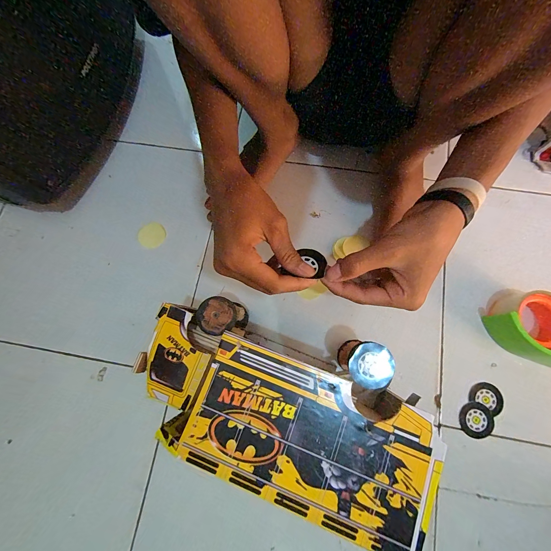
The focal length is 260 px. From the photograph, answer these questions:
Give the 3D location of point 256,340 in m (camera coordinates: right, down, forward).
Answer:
(-0.027, 0.100, 0.409)

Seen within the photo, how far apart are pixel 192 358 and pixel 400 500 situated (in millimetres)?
252

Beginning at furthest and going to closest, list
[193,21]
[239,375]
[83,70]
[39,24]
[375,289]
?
[83,70] > [39,24] > [239,375] > [375,289] > [193,21]

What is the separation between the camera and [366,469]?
255 mm

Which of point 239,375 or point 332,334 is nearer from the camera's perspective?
point 239,375

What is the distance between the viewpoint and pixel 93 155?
1.631ft

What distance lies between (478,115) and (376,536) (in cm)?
41.3

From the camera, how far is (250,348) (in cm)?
29.2

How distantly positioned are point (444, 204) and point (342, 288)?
11.7cm

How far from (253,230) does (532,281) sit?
48.3 cm

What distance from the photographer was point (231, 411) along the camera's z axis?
0.918 feet

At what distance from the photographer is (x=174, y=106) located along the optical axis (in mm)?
544

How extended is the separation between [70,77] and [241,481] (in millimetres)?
594

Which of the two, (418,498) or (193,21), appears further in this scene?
(418,498)

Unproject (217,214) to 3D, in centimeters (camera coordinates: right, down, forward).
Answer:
(-5.3, -5.7, 24.6)

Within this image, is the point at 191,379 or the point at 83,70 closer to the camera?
the point at 191,379

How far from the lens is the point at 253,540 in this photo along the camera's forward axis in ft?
1.180

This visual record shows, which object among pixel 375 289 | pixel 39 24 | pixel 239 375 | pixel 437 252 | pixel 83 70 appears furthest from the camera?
pixel 83 70

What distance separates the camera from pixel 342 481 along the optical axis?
0.256m

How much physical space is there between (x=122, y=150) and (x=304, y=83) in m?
0.388

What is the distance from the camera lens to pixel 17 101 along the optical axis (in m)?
0.348

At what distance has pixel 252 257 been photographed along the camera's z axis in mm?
234

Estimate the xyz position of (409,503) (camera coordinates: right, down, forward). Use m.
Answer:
(0.129, 0.219, 0.249)
